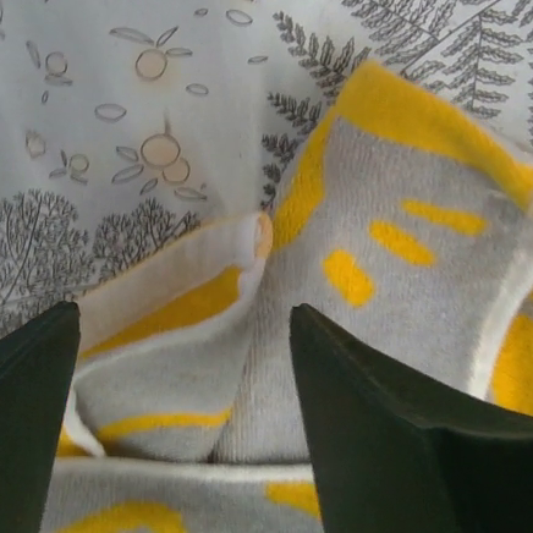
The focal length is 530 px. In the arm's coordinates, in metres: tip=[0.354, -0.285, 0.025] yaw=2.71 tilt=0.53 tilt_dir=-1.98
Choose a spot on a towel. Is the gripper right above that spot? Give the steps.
Towel: pixel (437, 236)
Going straight down, the gripper lands at: (185, 298)
Gap right in the image: about 0.070 m
Gap up in the image: about 0.021 m
Image right, in the arm's axes = (cos(yaw), sin(yaw)) = (cos(2.71), sin(2.71)) = (-0.908, 0.418)
Image up, in the arm's axes = (-sin(yaw), cos(yaw)) = (-0.418, -0.908)
Move = gap right * image right + gap up * image up = 0.070 * (-0.908, 0.418) + 0.021 * (-0.418, -0.908) = (-0.072, 0.010) m
Target = tip + move = (0.354, -0.285) + (-0.072, 0.010) = (0.282, -0.275) m
Distance to move = sqrt((-0.072)^2 + 0.010^2) = 0.073 m
Lined up (within 0.02 m)? 0.073 >= 0.02, so no
